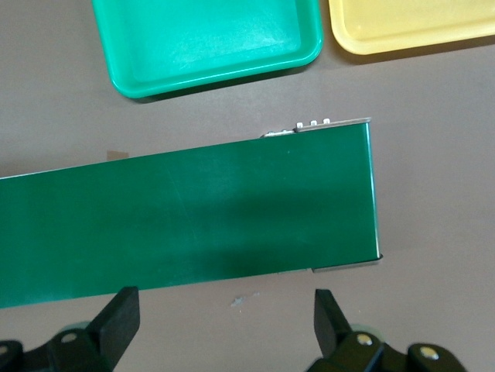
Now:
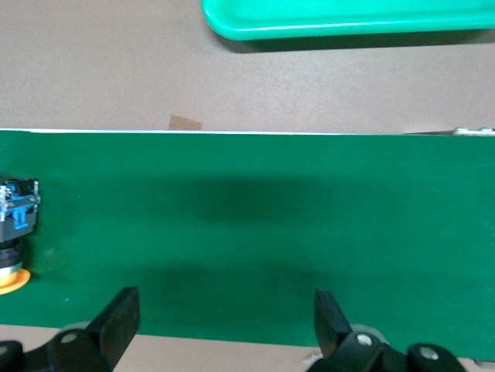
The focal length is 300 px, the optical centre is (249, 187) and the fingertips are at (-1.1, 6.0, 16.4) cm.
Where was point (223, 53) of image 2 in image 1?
[133, 105]
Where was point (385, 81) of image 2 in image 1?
[240, 106]
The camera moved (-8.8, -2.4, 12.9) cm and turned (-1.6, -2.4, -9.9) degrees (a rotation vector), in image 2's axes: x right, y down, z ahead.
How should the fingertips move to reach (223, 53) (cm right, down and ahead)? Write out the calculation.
Match in image 1: (133, 105)
Lens distortion: small
Without the rotation = (133, 105) rotated by (1.6, 2.4, 9.9) degrees = (163, 80)
Parallax in x = 163 - 223 = -60 px
Pixels from centre = 163 - 249 = -86 px
Depth = (focal length * move right - pixels from centre * move ahead) / parallax = (300 * (-8.8) - (-86) * 12.9) / (-60) = (-2640 - (-1109.4)) / (-60) = -1530.6 / (-60) = 25.5 cm
Right of the camera = (x - centre x) * depth / focal length = (223 - 249) * 25.5 / 300 = -2.2 cm
Down from the camera = (y - centre y) * depth / focal length = (53 - 187) * 25.5 / 300 = -11.4 cm
From the fingertips = (right, down, depth) - fingertips = (-2.2, -11.4, 25.5) - (-1.1, 6.0, 16.4) = (-1.1, -17.4, 9.1) cm
Between the fingers? no
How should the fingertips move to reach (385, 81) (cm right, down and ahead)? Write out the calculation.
Match in image 1: (240, 106)
Lens distortion: small
Without the rotation = (240, 106) rotated by (1.6, 2.4, 9.9) degrees = (267, 98)
Parallax in x = 267 - 385 = -118 px
Pixels from centre = 267 - 249 = 18 px
Depth = (focal length * move right - pixels from centre * move ahead) / parallax = (300 * (-8.8) - 18 * 12.9) / (-118) = (-2640 - 232.2) / (-118) = -2872.2 / (-118) = 24.3 cm
Right of the camera = (x - centre x) * depth / focal length = (385 - 249) * 24.3 / 300 = 11.0 cm
Down from the camera = (y - centre y) * depth / focal length = (81 - 187) * 24.3 / 300 = -8.6 cm
From the fingertips = (right, down, depth) - fingertips = (11.0, -8.6, 24.3) - (-1.1, 6.0, 16.4) = (12.1, -14.6, 7.9) cm
Between the fingers? no
